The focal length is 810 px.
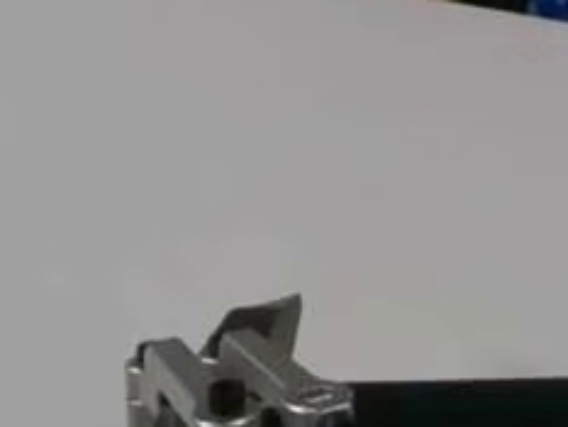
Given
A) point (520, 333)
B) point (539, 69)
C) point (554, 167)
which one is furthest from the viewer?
point (539, 69)

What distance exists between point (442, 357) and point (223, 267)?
0.103 m

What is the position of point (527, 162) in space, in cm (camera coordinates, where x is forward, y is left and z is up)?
(40.3, -12.5, 2.6)

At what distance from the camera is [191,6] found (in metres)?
0.547

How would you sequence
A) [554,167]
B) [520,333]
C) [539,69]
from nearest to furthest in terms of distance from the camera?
[520,333], [554,167], [539,69]

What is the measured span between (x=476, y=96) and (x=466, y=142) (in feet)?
0.151

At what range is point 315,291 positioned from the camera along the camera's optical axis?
0.345 metres

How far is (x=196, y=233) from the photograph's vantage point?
0.377 m

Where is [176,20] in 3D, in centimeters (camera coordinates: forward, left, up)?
(53.2, 6.7, 12.4)

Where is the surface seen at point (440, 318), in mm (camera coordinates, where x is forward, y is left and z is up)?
(330, -64, -43)

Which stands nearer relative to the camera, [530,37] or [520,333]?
[520,333]

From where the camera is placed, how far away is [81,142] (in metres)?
0.434

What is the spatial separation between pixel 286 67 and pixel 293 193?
0.117 m

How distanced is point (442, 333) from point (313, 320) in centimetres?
5.2

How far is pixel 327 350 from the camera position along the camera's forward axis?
0.321 metres

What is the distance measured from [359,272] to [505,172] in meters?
0.101

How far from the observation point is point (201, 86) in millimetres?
469

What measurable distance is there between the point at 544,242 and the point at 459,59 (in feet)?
0.545

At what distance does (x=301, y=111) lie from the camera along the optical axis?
0.448 m

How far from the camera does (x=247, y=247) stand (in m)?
0.368

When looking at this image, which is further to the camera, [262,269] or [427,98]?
[427,98]

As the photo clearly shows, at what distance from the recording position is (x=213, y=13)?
1.761 ft

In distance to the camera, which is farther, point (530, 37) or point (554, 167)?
point (530, 37)
